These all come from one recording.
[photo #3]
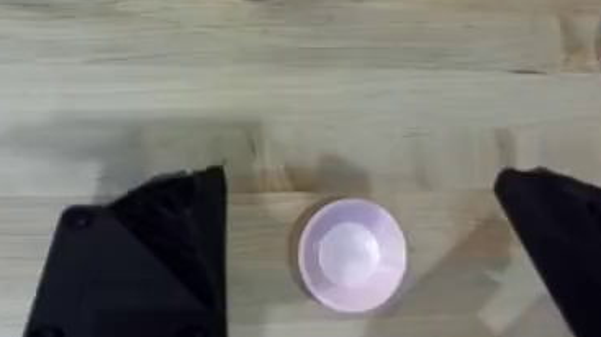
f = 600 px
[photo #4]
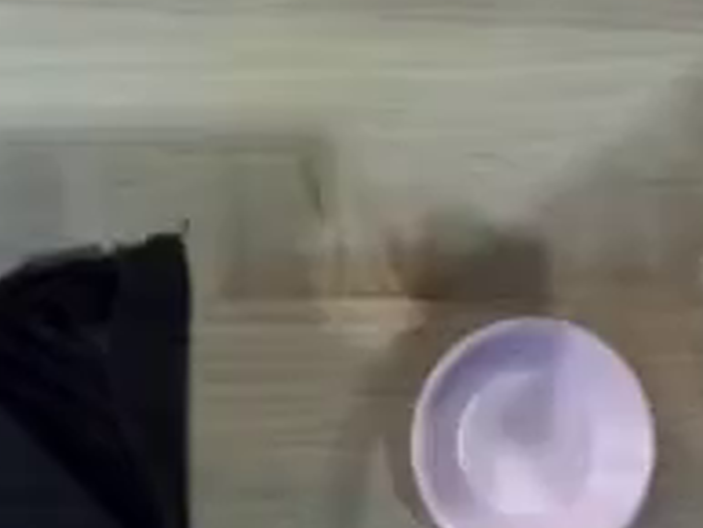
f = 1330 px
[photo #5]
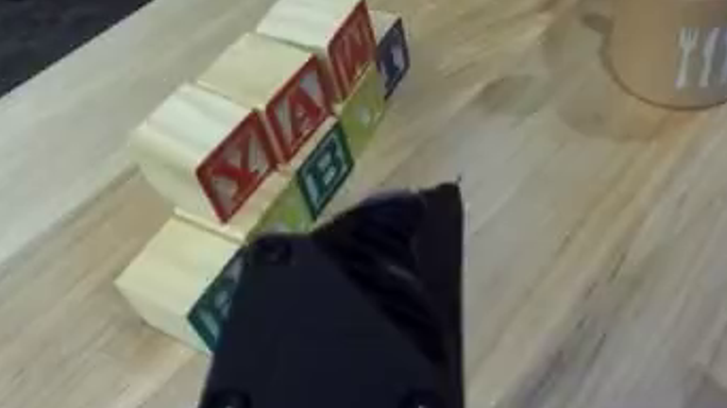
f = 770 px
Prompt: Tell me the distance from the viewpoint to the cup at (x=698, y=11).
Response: roughly 26.1 cm

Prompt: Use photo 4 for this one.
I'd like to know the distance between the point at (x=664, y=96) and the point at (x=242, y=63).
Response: roughly 14.3 cm

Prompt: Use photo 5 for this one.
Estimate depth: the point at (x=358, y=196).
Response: roughly 30.4 cm

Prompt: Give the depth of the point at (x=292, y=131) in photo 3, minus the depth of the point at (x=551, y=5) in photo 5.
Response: 8.0 cm

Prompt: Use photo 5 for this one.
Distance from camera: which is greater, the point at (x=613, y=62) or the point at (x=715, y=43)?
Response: the point at (x=613, y=62)

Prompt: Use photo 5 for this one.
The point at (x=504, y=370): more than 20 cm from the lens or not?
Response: yes

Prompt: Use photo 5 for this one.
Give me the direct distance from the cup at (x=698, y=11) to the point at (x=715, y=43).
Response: roughly 1.8 cm

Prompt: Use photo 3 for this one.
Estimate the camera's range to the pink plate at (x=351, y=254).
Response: roughly 43.8 cm

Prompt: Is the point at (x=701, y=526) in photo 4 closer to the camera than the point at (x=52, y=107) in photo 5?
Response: no

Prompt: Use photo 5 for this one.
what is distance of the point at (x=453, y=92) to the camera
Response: roughly 33.0 cm

